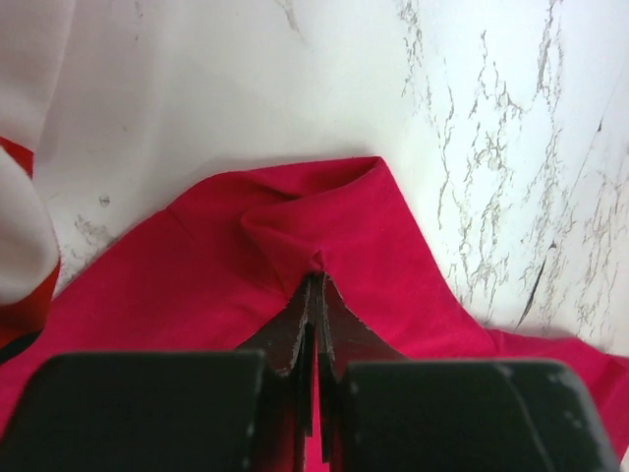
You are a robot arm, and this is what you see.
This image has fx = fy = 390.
The point at 350,238 is at a depth of 169 mm.
The point at 598,455 has a depth from the camera of 29 mm.
The point at 508,207 sits 227 mm from the camera.
